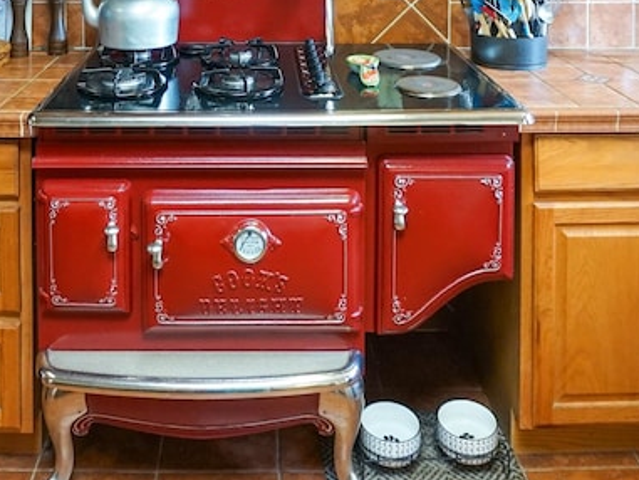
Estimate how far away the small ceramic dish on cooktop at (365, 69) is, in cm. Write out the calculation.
Edges: (346, 62), (379, 62)
Physical span: about 7.2 cm
Apparent span = 379 - 346 = 33 px
Focal length: about 1030 px
Distance = focal length * physical span / apparent span = 1030 * 7.2 / 33 = 224.7 cm
